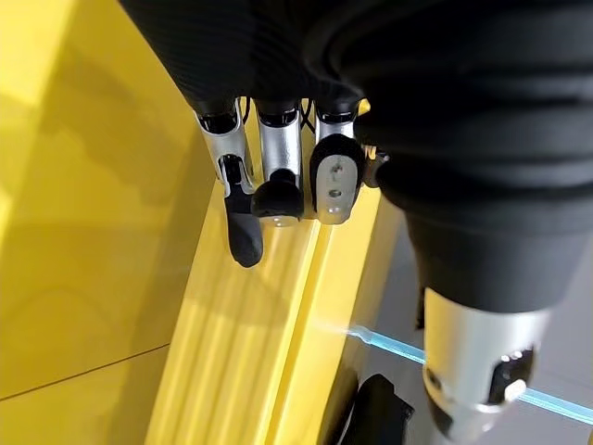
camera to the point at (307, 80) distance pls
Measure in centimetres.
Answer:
Roughly 7.7cm from the viewpoint.
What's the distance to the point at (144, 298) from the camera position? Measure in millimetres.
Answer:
Roughly 433mm.
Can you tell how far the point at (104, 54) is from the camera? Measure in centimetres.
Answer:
Approximately 31.2cm.
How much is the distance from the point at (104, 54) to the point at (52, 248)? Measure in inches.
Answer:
Estimated: 8.6in.
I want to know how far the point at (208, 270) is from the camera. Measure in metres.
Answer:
Roughly 0.147m.
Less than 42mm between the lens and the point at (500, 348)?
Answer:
No.
